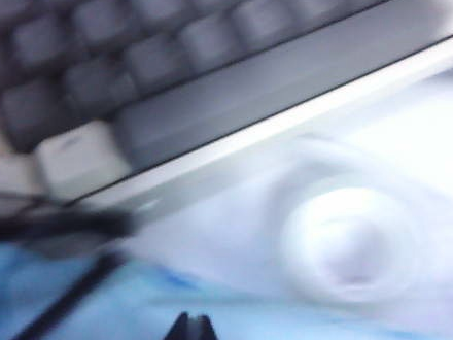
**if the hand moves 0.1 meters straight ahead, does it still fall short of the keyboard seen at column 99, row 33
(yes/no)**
No.

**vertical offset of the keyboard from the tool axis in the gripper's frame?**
Up: 0.036 meters.

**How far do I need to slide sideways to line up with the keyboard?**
Left: 0.035 meters.

